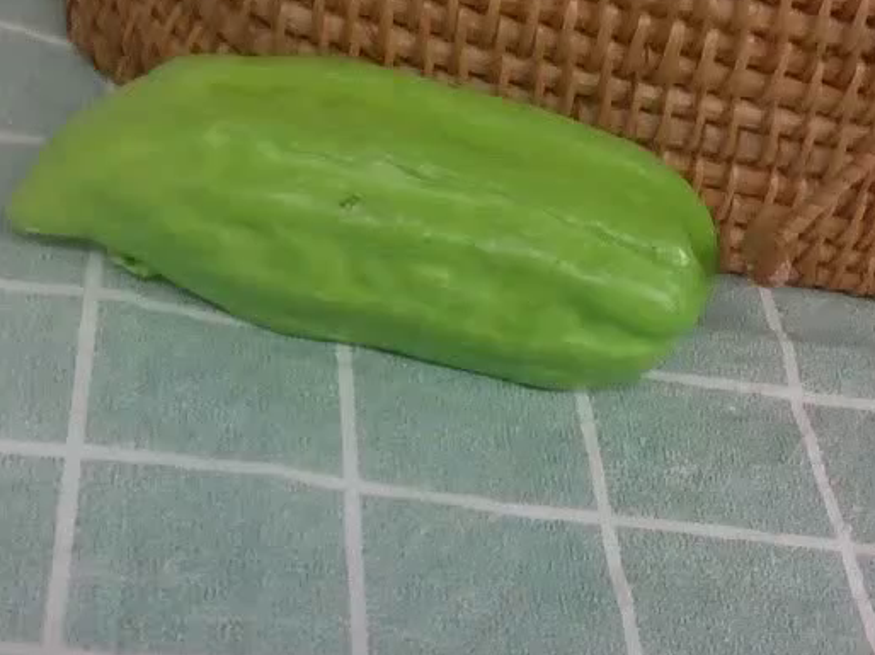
estimated width of the gourd @ 375,216 (cm)	5.1
depth reading for the wicker basket @ 753,2 (cm)	28.8
distance from the wicker basket @ 753,2 to the gourd @ 375,216 (cm)	8.5
the gourd @ 375,216 major axis length (cm)	12.1
